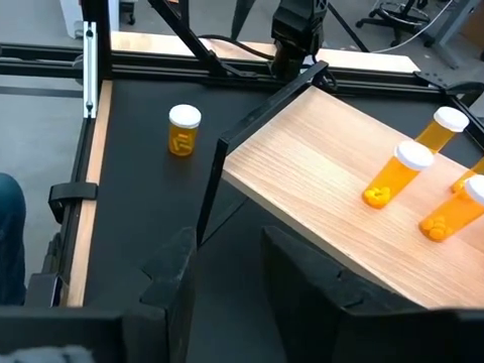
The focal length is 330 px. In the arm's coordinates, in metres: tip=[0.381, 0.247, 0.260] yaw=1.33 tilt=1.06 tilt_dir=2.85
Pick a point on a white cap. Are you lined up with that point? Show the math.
White cap: pixel (185, 114)
Where the gripper would land if lowered straight down: below the image
Gap right in the image ≈ -0.009 m
Gap up in the image ≈ 0.317 m
Image right, in the arm's axes = (cos(yaw), sin(yaw)) = (cos(1.33), sin(1.33)) = (0.238, 0.971)
Image up, in the arm's axes = (-sin(yaw), cos(yaw)) = (-0.971, 0.238)
Move = gap right × image right + gap up × image up = -0.009 × (0.238, 0.971) + 0.317 × (-0.971, 0.238) = (-0.310, 0.067) m
Target = tip + move = (0.381, 0.247) + (-0.310, 0.067) = (0.071, 0.314) m
Length of the move = √((-0.310)² + 0.067²) = 0.317 m
Lined up (within 0.02 m)? 0.317 ≥ 0.02, so no
